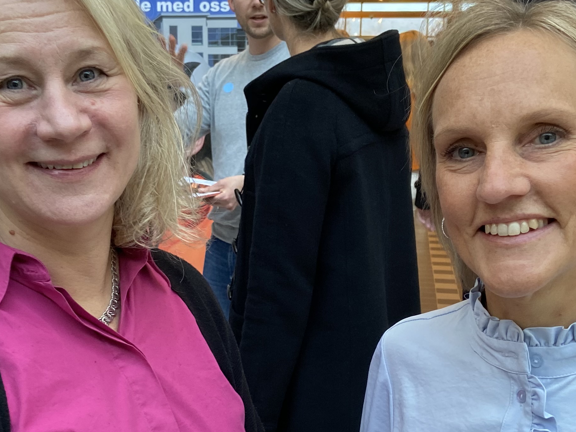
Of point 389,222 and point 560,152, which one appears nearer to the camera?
point 560,152

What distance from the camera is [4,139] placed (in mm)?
993

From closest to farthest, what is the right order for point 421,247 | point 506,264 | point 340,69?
point 506,264 → point 340,69 → point 421,247

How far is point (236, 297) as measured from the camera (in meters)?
2.17

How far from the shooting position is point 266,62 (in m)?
3.17

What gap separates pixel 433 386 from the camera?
1043 mm

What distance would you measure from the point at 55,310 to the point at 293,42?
135cm

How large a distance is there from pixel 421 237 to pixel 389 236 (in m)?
5.79

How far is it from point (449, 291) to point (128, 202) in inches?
217

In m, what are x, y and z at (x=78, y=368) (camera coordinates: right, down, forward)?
(-0.26, 0.19, 0.99)

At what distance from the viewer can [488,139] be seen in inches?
37.0

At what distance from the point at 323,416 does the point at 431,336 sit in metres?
0.96

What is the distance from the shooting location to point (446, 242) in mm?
1186

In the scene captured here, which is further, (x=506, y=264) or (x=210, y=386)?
(x=210, y=386)

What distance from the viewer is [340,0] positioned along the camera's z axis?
2.21m

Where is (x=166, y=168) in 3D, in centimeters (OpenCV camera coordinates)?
(-19, -7, 130)

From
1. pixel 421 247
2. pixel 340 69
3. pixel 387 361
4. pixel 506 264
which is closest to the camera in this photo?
pixel 506 264

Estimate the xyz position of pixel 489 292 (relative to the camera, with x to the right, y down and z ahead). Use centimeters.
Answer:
(26, 10, 105)

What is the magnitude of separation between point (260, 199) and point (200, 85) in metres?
1.67

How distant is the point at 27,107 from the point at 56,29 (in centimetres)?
10

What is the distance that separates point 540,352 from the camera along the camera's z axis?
96 cm

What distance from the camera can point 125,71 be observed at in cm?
108

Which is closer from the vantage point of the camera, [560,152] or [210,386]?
[560,152]
